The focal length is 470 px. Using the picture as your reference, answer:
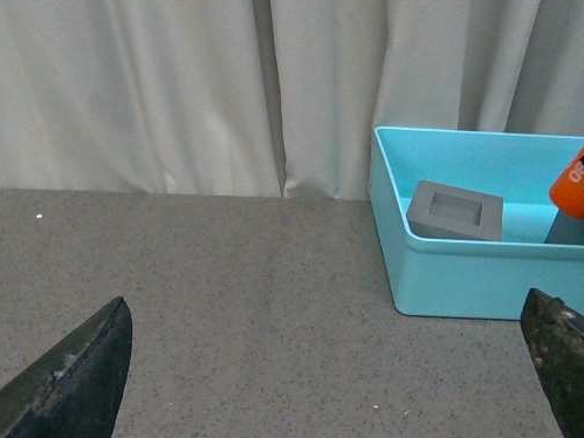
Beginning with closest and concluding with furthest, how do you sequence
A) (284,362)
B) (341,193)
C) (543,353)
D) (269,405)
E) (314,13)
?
(543,353) < (269,405) < (284,362) < (314,13) < (341,193)

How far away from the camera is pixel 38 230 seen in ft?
1.85

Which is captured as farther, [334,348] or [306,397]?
[334,348]

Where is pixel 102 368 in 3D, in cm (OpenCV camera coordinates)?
(-3.4, 2.7, 8.2)

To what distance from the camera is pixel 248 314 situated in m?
0.46

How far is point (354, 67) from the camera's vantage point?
569 millimetres

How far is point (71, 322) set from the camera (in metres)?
0.44

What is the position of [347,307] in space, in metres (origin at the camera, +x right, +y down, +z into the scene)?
(0.056, 0.090, 0.478)

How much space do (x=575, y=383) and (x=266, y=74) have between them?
0.53 metres

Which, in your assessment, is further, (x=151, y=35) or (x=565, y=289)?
(x=151, y=35)

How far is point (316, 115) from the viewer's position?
57.1cm

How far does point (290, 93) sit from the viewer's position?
1.786 ft

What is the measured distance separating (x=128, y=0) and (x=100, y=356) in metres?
0.54

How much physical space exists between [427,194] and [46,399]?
473 millimetres

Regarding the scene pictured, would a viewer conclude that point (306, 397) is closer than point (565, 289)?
Yes

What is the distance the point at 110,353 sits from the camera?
0.280ft

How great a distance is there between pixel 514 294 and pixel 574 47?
32.3cm

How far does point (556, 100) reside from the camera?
0.60 meters

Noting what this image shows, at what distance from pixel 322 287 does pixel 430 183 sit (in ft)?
0.55

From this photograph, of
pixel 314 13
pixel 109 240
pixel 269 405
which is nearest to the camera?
pixel 269 405

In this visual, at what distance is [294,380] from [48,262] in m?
0.31

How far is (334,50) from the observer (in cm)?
54.2

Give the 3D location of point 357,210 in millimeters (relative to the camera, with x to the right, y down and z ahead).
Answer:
(88, -12, 635)
